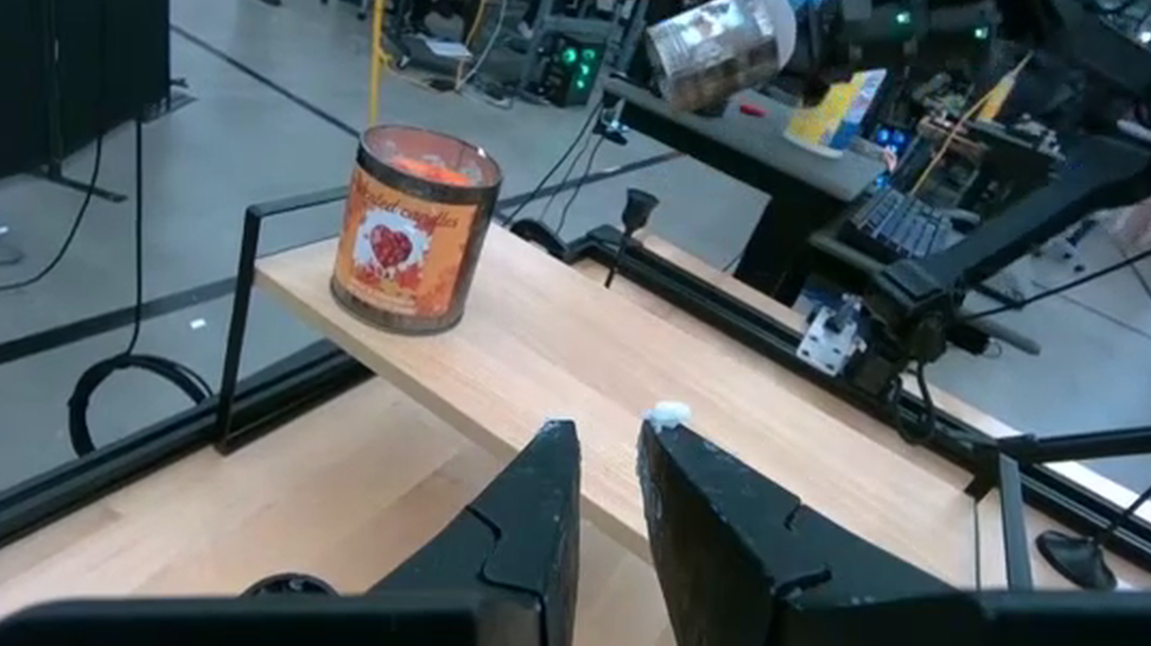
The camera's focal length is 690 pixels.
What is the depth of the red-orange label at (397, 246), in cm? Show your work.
Real size ≈ 6.3 cm
Edges: (342, 232), (460, 263)
Size in pixels = √((460 - 342)² + (263 - 232)²) = 122 px
Depth = focal length × real size / size in pixels = 690 × 6.3 / 122 = 35.6 cm
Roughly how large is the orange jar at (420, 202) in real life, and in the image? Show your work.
Real size ≈ 10.7 cm
Edges: (392, 327), (437, 133)
Size in pixels = √((437 - 392)² + (327 - 133)²) = 199 px
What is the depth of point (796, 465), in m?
0.380
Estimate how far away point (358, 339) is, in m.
0.358
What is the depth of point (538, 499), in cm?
7.6
